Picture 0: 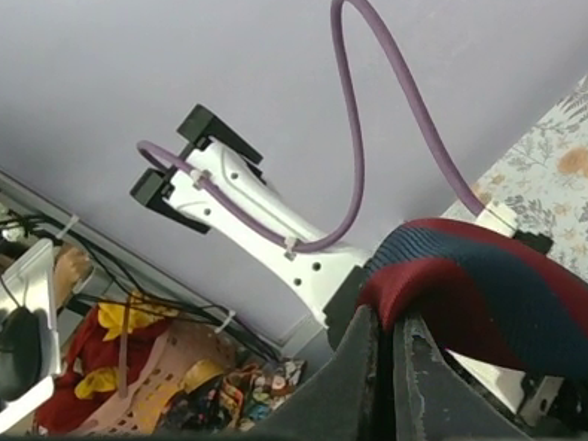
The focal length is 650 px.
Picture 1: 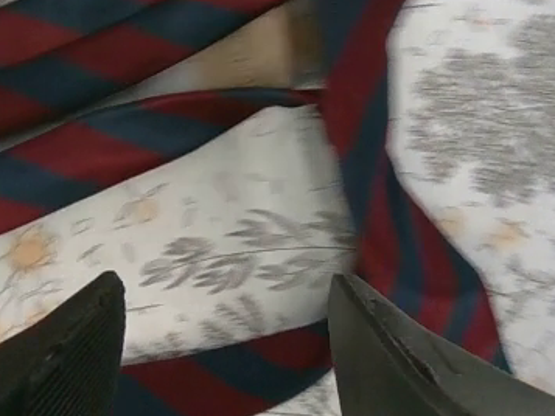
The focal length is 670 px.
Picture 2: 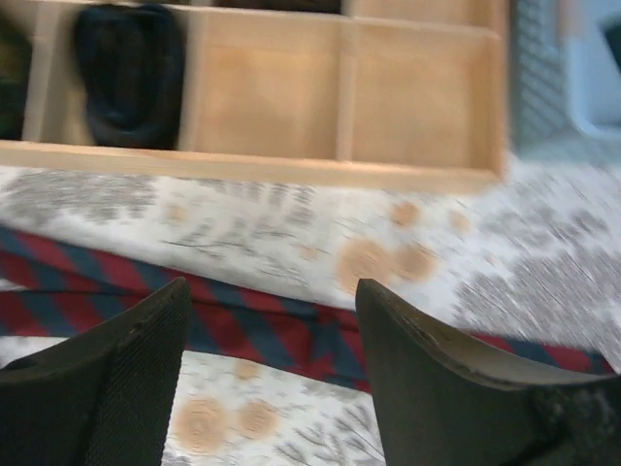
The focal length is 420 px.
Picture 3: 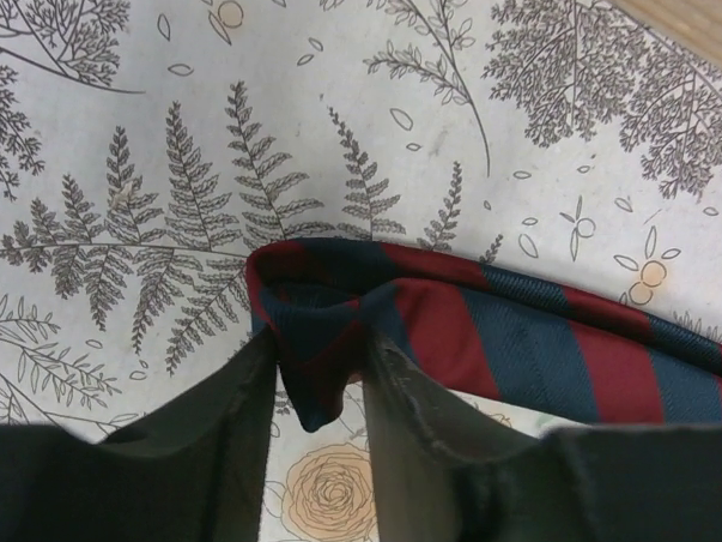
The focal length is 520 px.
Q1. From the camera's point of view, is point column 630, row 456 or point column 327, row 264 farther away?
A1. I think point column 327, row 264.

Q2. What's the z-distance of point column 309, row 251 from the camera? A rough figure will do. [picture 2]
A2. Maybe 33cm.

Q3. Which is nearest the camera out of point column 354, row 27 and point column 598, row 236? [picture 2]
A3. Point column 354, row 27, I think.

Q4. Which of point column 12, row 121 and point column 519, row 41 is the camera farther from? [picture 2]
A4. The farther one is point column 519, row 41.

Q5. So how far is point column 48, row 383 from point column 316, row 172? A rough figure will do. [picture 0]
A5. Just about 43cm.

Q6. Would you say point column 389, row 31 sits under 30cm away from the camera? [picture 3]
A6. yes

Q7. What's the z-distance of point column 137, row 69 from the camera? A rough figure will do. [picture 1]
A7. It's roughly 26cm from the lens.

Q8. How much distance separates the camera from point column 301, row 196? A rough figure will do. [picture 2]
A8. Around 34cm.

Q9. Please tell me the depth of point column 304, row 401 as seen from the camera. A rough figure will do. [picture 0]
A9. That's 8cm.

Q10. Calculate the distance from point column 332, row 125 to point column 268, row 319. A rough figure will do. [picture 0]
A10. My estimate is 33cm.

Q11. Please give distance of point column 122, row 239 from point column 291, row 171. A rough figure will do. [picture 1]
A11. It's about 8cm.

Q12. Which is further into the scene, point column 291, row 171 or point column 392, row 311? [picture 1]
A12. Probably point column 291, row 171.

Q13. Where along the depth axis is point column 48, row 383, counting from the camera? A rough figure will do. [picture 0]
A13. Around 71cm.

